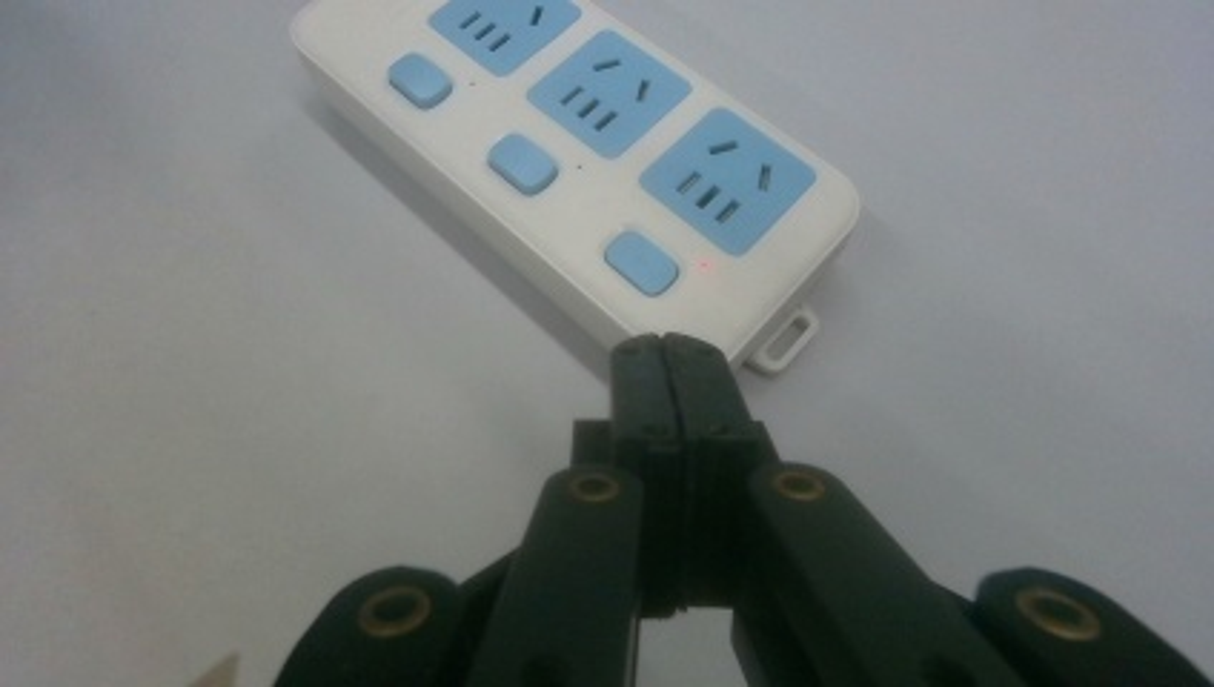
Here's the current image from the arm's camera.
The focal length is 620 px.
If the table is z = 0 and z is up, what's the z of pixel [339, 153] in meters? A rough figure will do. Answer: 0.00 m
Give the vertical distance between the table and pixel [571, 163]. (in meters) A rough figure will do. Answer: 0.03 m
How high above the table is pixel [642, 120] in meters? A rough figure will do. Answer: 0.03 m
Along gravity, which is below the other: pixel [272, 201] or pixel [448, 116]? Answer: Pixel [272, 201]
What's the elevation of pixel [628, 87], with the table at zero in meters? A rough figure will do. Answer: 0.03 m
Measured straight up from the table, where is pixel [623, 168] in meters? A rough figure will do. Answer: 0.03 m
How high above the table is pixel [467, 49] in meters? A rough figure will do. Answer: 0.03 m
